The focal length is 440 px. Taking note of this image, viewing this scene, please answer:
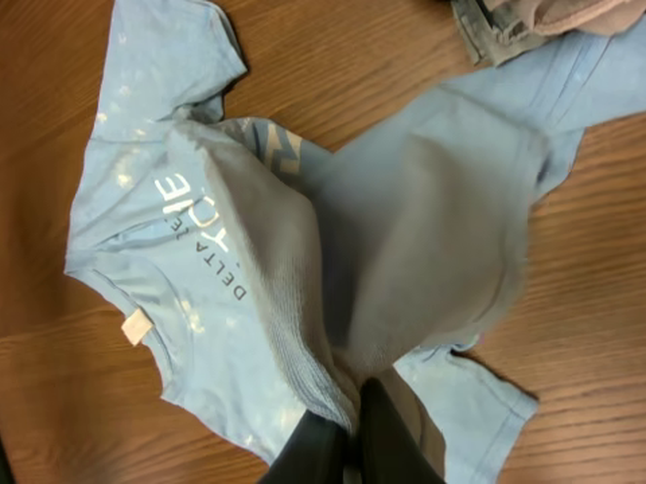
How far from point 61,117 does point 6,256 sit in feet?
0.71

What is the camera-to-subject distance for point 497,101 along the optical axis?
31.1 cm

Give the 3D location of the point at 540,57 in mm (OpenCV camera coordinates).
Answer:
(152, -129, 293)

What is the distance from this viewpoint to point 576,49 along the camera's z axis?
282 millimetres

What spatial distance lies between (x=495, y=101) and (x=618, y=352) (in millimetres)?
205

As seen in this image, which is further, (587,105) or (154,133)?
(154,133)

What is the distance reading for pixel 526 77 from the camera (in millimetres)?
301

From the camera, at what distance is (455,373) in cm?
35.7

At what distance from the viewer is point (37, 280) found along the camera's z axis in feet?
1.89

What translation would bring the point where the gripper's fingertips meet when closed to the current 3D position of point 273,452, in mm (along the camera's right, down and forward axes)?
(-56, 181, 355)

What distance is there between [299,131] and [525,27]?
0.645ft

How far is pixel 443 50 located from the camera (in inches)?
12.77

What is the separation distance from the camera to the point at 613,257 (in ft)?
0.97

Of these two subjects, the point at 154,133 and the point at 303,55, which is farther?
the point at 154,133

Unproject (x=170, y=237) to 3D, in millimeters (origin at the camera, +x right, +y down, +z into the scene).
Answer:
(-160, -5, 470)

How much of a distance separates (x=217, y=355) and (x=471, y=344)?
26.3 cm

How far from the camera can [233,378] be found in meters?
0.46

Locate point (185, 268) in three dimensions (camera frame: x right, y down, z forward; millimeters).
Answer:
(-143, 27, 467)

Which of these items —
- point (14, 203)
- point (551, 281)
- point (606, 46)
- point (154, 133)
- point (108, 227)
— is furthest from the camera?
point (14, 203)

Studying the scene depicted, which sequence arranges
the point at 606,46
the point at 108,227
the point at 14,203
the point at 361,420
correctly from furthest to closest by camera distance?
the point at 14,203 > the point at 108,227 > the point at 606,46 > the point at 361,420

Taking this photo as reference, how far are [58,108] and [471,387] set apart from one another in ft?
1.73

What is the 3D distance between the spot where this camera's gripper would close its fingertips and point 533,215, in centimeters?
27.2

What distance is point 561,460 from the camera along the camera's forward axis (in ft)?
1.09

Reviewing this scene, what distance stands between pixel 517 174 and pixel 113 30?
411mm

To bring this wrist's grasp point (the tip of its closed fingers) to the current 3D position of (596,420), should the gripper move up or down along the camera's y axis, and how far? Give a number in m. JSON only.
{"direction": "down", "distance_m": 0.102}

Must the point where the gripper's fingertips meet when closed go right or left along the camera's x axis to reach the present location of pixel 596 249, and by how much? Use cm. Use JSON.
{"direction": "right", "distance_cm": 19.1}

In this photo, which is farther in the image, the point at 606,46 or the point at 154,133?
the point at 154,133
